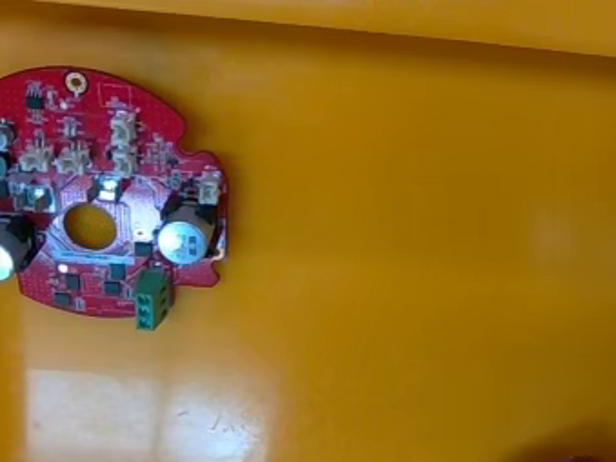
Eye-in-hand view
<question>Please tell me the depth of the silver capacitor at (182, 235) as seen from the camera. Report lengths in inches.</question>
<answer>Looks like 8.7in.</answer>
<question>How far should the jaws open to grab the silver capacitor at (182, 235)? Report lengths in inches.</question>
<answer>About 0.7in, judging by the image.</answer>
<question>Report the depth value at the circuit board at (35, 150). Report lengths in inches.</question>
<answer>The camera is 8.8in from the circuit board at (35, 150).</answer>
